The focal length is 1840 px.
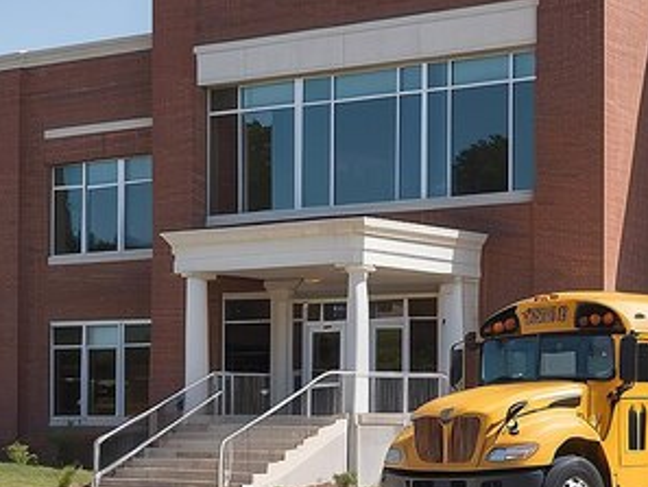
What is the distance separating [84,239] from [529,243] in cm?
1281

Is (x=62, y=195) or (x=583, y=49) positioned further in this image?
(x=62, y=195)

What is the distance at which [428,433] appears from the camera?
21484mm

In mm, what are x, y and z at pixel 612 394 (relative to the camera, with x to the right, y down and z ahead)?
(3337, 1744, 21302)

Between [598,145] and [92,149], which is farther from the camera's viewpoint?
[92,149]

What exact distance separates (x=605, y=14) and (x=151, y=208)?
12.1 meters

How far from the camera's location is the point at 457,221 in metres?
35.3

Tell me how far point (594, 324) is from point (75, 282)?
75.6 ft

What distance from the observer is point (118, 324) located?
4204 centimetres

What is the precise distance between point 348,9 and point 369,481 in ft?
32.6

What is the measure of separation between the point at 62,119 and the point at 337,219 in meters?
12.2

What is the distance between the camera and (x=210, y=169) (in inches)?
1534

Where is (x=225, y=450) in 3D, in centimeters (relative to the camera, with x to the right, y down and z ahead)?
(-165, 348, 3106)

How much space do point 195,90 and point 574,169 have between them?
9.18m

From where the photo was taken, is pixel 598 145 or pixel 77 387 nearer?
pixel 598 145

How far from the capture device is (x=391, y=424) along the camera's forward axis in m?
32.4

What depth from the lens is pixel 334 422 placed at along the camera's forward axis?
31.9 meters

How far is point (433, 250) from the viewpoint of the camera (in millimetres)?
33881

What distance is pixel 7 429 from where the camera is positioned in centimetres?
4340

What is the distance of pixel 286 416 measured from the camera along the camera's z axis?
33723mm

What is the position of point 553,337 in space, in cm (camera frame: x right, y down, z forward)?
(276, 113, 2211)
